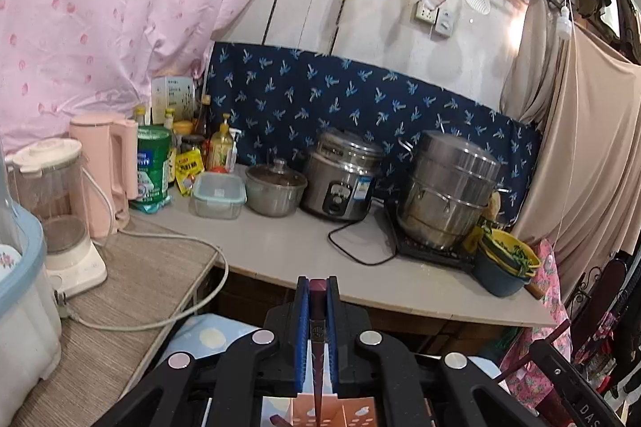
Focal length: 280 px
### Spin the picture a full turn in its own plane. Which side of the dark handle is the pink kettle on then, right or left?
left

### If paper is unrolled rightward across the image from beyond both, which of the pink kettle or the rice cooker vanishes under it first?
the pink kettle

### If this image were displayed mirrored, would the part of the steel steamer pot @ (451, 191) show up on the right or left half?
left

